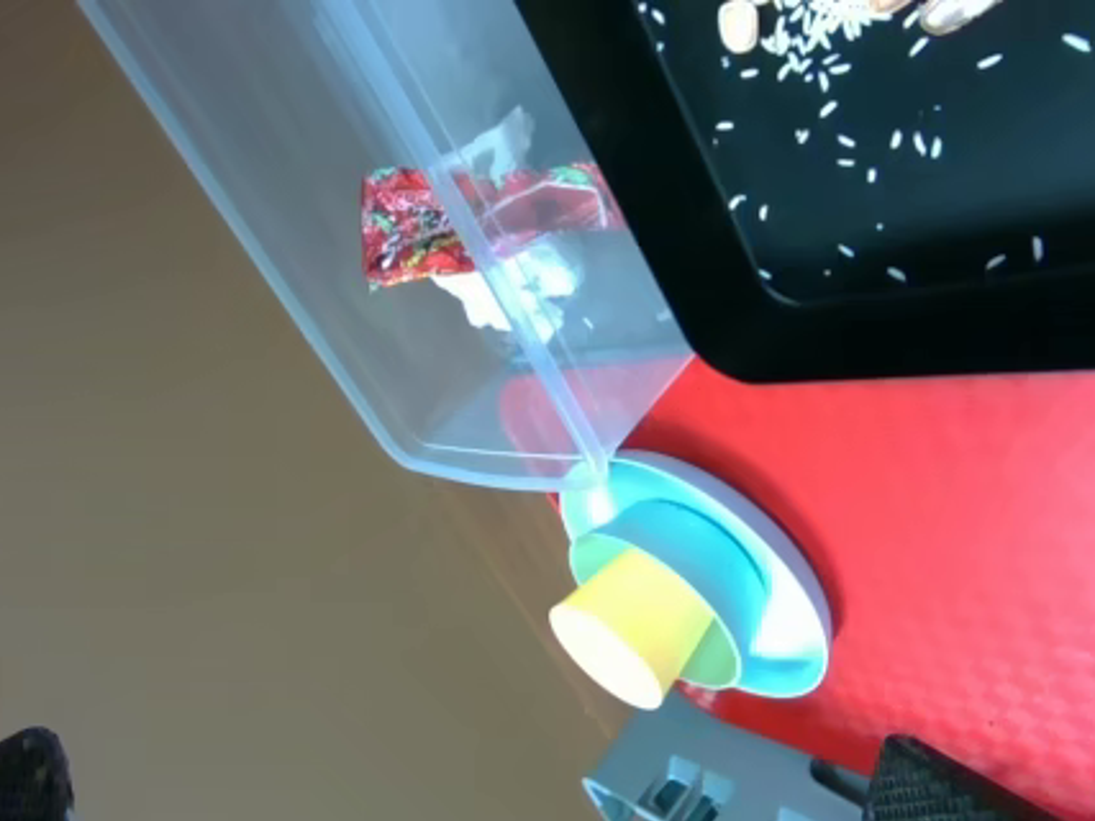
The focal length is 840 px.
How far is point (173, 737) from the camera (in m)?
0.636
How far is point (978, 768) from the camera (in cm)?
43.4
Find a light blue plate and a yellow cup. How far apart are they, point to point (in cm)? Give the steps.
Light blue plate: pixel (785, 640), depth: about 46.3 cm
Yellow cup: pixel (632, 624), depth: about 43.0 cm
Offset across the image: about 9.4 cm
Depth offset = 46.3 - 43.0 = 3.3 cm
Total distance = sqrt(offset across the image^2 + depth offset^2) = sqrt(9.4^2 + 3.3^2) = 10.0 cm
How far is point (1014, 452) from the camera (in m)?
0.299
